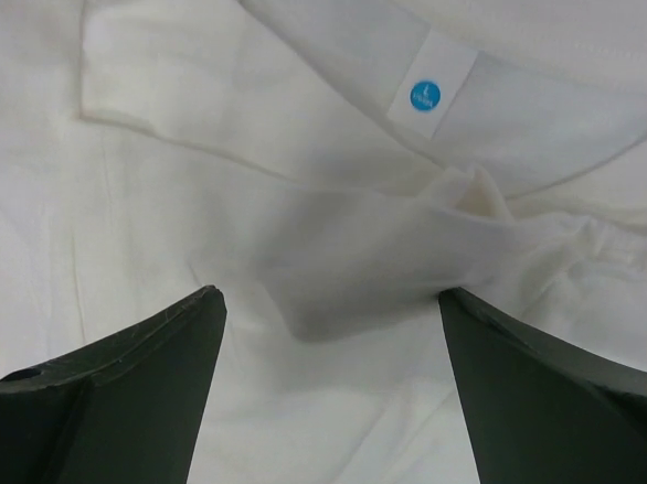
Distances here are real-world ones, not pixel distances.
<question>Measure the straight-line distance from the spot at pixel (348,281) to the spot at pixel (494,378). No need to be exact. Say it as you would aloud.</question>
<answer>six centimetres</answer>
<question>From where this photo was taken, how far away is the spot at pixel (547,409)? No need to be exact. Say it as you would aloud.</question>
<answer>seven centimetres</answer>
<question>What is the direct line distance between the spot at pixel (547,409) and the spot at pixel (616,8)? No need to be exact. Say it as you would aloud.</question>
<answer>eleven centimetres</answer>
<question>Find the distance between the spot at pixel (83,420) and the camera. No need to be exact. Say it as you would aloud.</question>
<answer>seven centimetres</answer>
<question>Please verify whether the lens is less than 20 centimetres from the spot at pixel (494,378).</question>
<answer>yes</answer>
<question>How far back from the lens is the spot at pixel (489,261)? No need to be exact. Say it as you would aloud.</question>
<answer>thirteen centimetres</answer>
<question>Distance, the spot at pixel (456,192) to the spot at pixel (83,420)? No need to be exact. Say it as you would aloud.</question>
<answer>eleven centimetres</answer>
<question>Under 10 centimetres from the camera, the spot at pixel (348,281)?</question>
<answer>no</answer>
